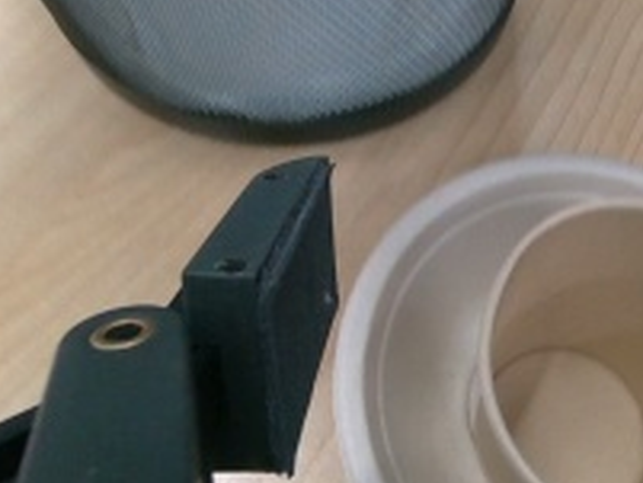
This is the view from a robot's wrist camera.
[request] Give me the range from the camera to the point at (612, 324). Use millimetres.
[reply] about 193 mm
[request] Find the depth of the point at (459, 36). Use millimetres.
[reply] about 240 mm
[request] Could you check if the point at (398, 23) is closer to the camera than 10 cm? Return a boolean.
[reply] false
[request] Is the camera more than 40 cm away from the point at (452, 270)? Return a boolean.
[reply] false
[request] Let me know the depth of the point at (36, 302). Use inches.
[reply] about 9.5 in
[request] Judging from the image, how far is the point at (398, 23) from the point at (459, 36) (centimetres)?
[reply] about 3.5 cm
